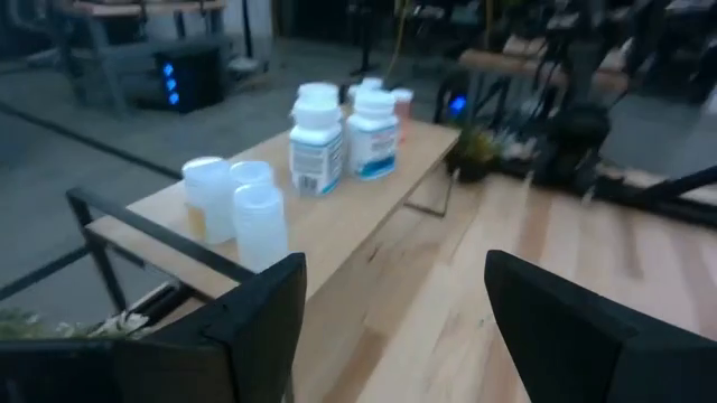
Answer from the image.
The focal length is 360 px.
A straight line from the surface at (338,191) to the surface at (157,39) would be 3547 mm long.
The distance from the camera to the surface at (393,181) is 382 mm.
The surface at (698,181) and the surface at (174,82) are 3222 mm apart.
